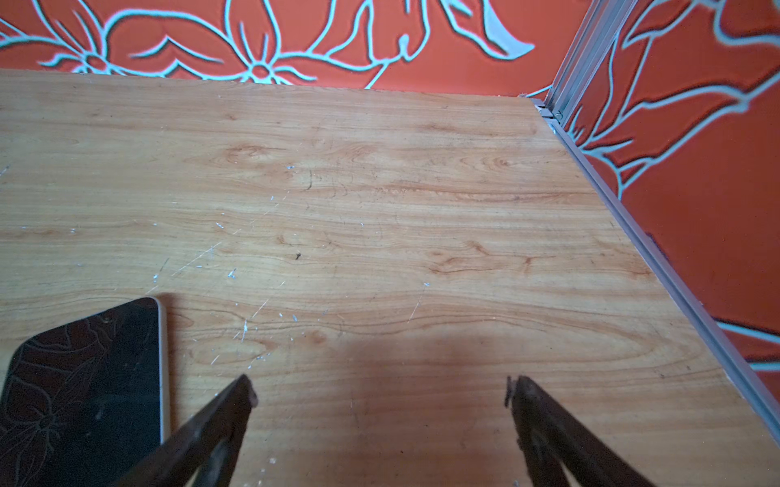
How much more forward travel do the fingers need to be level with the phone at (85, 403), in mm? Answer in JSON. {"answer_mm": 27}
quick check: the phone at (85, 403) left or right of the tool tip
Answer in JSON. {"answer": "left"}
